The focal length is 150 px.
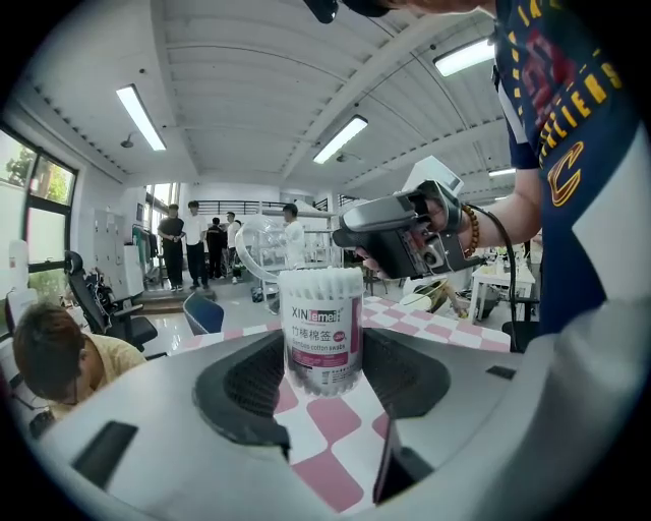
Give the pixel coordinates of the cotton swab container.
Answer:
[321,331]

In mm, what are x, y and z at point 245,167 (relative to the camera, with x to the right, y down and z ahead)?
(-1820, -2129, 3021)

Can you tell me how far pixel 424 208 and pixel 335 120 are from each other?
2.640 m

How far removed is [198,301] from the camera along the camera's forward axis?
0.731m

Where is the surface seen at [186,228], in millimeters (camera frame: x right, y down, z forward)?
(-2941, -655, 2600)

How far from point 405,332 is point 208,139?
3.443m

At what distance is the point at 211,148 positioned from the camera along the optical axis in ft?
6.727

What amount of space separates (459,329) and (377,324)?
27.8 cm

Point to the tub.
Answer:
(254, 249)

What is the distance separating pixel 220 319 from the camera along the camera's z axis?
877mm

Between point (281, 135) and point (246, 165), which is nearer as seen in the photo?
point (281, 135)

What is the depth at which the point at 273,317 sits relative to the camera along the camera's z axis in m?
2.286

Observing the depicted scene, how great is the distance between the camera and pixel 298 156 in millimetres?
2614

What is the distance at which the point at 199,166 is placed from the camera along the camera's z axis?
2.451 meters

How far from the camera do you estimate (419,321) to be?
1.571 feet

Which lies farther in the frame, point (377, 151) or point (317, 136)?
point (377, 151)

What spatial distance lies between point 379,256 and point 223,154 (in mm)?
3600

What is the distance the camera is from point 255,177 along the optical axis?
3.356 m

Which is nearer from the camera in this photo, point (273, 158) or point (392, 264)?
point (392, 264)
